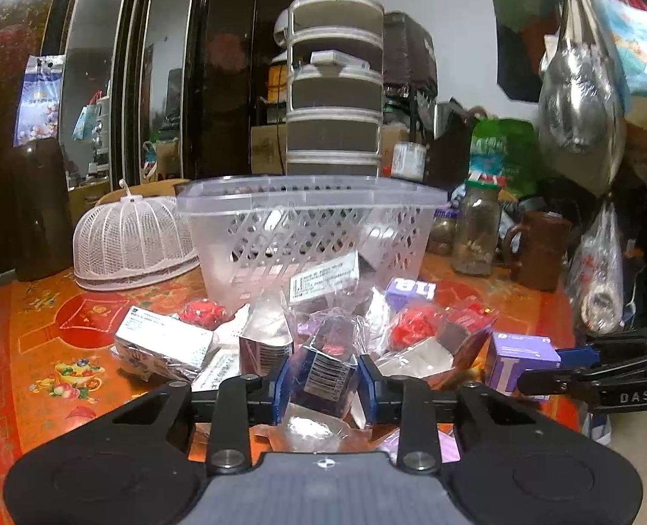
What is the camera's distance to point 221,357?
21.5 cm

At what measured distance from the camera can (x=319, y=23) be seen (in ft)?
1.970

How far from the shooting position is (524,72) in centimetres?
74.5

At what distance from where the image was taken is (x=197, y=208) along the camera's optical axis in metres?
0.257

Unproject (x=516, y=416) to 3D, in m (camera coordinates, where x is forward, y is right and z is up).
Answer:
(0.071, 0.054, -0.042)

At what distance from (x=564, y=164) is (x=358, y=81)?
1.704ft

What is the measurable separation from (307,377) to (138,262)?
1.195ft

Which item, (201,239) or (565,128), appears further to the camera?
(565,128)

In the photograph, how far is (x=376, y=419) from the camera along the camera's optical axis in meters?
0.096

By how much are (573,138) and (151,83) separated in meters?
2.973

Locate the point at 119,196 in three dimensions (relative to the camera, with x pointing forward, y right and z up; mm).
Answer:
(768, -570, 196)

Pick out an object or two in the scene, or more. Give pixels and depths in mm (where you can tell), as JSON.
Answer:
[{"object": "barcode", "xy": [325, 377], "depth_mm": 129}, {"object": "white mesh food cover", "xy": [132, 242]}, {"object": "stacked steamer", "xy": [333, 83], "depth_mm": 641}, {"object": "clear plastic basket", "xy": [310, 223]}]

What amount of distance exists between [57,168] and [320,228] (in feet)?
1.784

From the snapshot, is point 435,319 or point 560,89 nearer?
point 435,319

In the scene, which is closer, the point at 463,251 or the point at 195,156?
the point at 463,251

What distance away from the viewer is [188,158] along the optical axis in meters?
1.240

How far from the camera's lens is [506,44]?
71.3cm

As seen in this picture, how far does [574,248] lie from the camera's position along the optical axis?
2.070 feet
